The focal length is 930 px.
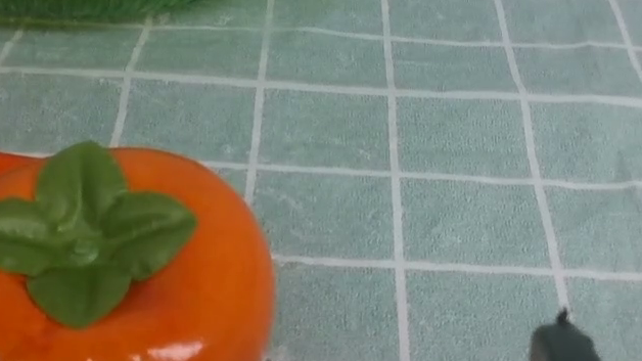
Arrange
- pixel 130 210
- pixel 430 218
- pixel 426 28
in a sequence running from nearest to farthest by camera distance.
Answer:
pixel 130 210
pixel 430 218
pixel 426 28

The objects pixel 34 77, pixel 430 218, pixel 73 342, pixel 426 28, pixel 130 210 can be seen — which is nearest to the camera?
pixel 73 342

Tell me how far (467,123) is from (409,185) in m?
0.041

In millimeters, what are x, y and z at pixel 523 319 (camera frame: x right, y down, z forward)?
(59, 41, 273)

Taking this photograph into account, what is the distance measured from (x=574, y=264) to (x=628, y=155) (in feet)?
0.192

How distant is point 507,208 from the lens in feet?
1.000

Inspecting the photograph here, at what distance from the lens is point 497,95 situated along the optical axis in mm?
347

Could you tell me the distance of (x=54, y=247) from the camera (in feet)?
0.669

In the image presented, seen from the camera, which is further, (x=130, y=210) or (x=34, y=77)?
(x=34, y=77)

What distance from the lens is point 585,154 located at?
32.5 cm

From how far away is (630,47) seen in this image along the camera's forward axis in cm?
37.4

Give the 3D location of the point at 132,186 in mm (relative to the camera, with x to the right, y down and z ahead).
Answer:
(-46, 1, 224)

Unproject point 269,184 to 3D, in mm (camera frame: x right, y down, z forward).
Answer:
(-17, 1, 307)

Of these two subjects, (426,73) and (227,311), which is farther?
(426,73)

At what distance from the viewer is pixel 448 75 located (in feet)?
1.164

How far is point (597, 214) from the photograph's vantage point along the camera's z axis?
306 millimetres

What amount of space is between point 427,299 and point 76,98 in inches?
5.78

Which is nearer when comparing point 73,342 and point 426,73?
point 73,342

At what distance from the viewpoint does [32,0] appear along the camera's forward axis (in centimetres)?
33.9

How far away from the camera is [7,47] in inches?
13.76

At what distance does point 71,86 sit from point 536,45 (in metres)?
0.181

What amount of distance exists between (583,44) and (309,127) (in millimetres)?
123

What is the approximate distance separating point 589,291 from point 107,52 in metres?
0.194
